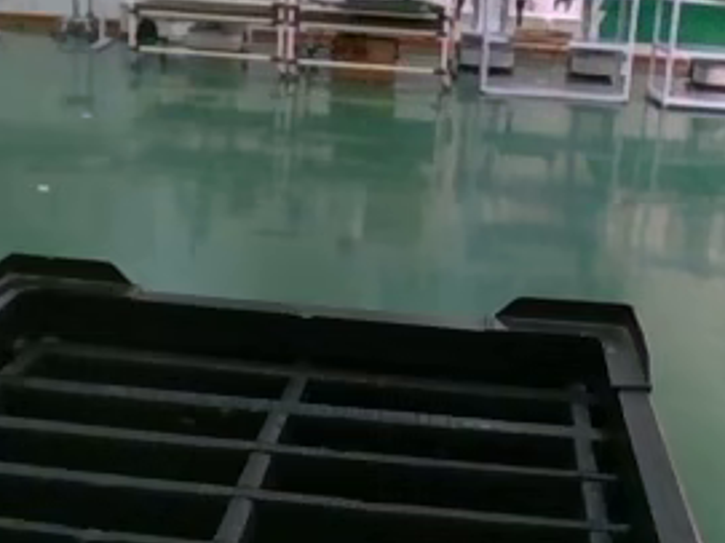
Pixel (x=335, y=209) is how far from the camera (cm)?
382.4 cm

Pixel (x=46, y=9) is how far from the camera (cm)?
711.2 cm

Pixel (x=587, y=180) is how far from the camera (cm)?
448.9 cm

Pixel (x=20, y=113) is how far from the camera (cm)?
499.1 cm

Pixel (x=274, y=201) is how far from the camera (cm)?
389.0 cm

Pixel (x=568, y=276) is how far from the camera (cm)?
331.6 cm

